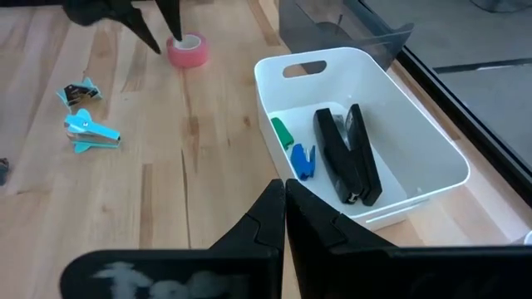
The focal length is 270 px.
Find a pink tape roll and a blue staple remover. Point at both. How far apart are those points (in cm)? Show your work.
Pink tape roll: at (187, 51), depth ≈ 39.7 cm
Blue staple remover: at (89, 134), depth ≈ 29.2 cm
Difference across the image ≈ 15.0 cm
Depth difference = 39.7 - 29.2 = 10.5 cm
Distance = √(difference across the image² + depth difference²) = √(15.0² + 10.5²) = 18.3 cm
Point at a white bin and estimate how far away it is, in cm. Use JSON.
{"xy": [421, 164], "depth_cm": 26.5}
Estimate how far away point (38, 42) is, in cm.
43.2
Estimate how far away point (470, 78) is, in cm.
194.4
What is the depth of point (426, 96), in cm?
40.1
